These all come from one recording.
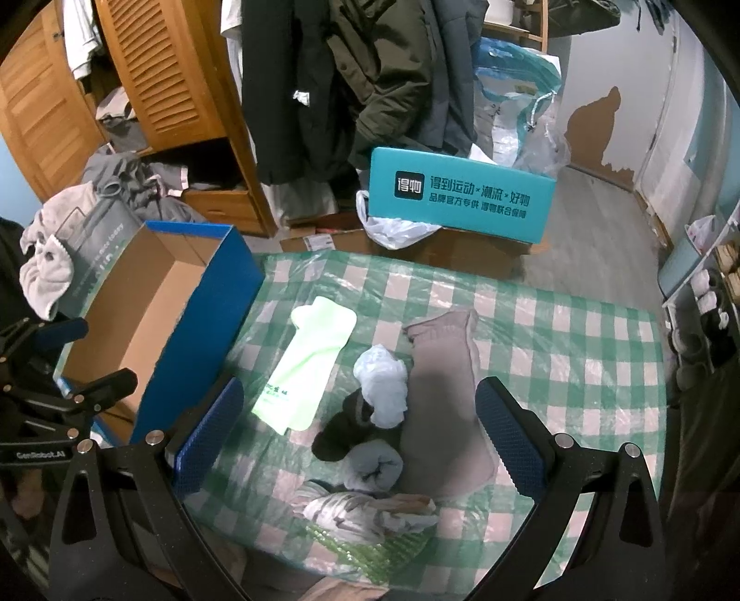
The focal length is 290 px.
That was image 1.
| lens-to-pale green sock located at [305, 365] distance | 0.32 m |
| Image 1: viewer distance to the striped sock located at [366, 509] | 0.18 m |
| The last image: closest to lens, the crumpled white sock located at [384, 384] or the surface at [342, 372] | the crumpled white sock located at [384, 384] |
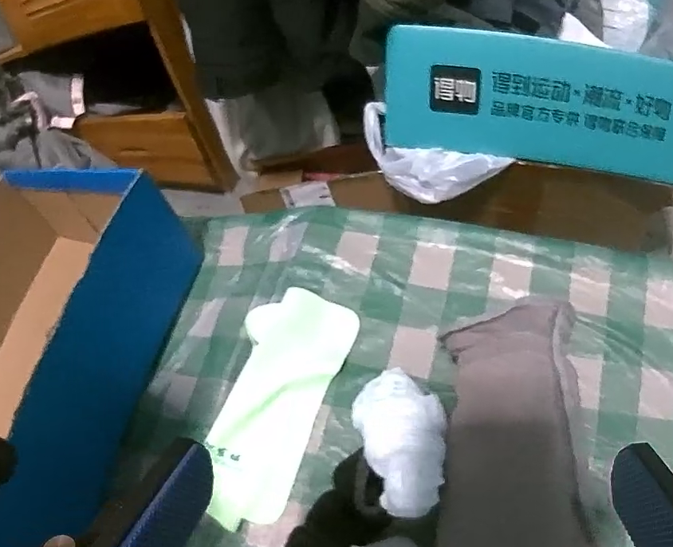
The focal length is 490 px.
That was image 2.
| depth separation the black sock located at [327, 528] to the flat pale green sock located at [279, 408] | 0.06 m |
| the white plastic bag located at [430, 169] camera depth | 0.51 m |
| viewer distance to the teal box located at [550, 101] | 0.43 m |
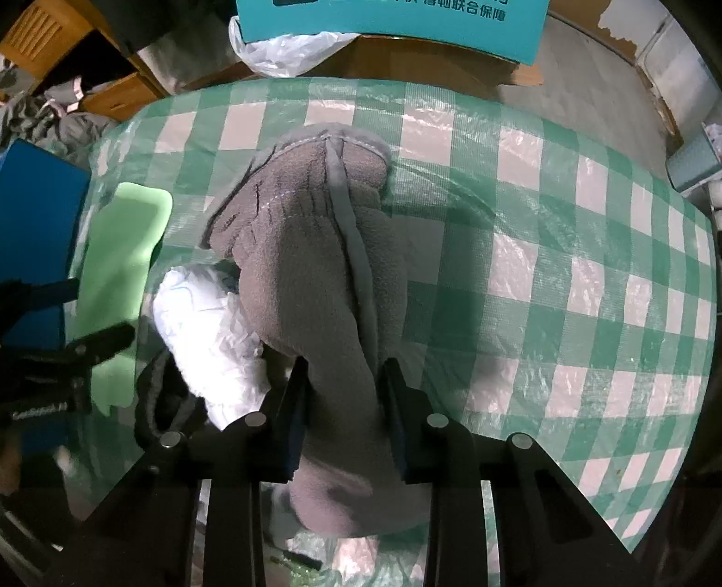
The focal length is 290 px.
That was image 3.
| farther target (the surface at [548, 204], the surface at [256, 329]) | the surface at [548, 204] |
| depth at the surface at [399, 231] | 0.15 m |
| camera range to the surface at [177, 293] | 0.11 m |
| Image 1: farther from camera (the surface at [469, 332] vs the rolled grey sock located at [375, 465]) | the surface at [469, 332] |
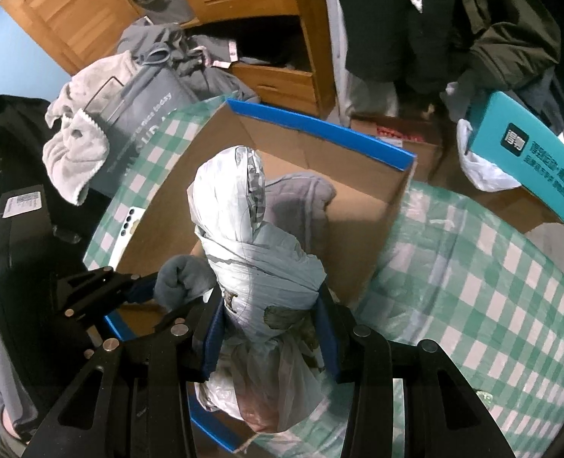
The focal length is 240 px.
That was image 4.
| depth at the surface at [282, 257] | 0.10 m |
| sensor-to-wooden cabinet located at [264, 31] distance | 0.70 m |
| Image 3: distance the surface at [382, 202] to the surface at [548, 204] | 0.10 m |
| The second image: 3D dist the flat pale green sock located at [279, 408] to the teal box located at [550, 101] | 0.38 m |
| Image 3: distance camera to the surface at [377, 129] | 0.15 m |
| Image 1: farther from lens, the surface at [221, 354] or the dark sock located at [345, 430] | the surface at [221, 354] |
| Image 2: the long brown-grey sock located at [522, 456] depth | 0.23 m |
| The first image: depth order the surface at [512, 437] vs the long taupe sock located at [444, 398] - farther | the long taupe sock located at [444, 398] |
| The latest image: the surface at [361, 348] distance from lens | 0.07 m |
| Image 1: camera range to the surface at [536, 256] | 0.83 m |
